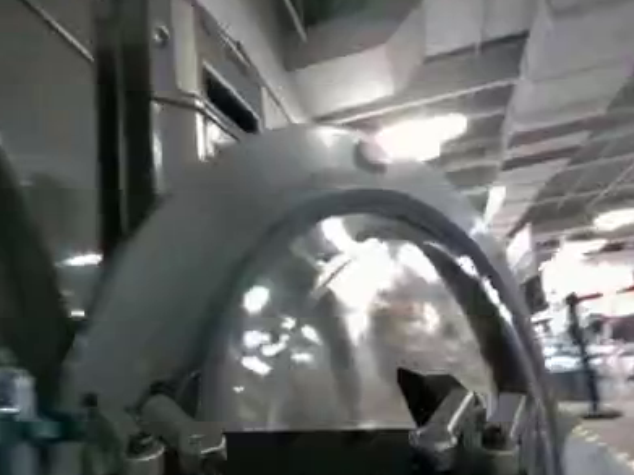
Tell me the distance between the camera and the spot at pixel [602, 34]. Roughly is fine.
4.9 m

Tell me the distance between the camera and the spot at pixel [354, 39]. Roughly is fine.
4.8 m

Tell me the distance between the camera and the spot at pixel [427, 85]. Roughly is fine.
5.8 m

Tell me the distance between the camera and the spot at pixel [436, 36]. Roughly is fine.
5.4 m

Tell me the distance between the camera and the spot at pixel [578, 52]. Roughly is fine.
5.1 m

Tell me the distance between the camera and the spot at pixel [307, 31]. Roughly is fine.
5.0 m

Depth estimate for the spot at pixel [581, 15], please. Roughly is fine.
4.7 m

